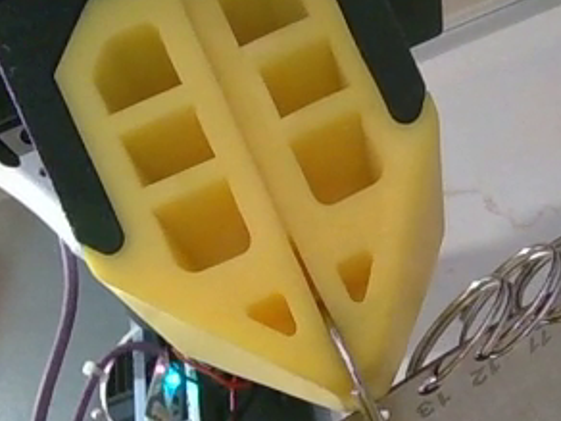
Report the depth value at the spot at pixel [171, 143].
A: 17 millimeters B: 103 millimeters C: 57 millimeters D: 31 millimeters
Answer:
B
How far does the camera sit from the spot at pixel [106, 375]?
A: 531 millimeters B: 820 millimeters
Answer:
A
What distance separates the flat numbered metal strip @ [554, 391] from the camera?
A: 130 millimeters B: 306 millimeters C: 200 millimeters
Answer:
A
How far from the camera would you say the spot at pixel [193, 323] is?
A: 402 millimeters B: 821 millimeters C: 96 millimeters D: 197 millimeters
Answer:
C
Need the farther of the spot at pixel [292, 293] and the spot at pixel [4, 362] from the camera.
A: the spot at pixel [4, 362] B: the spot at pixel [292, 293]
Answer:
A
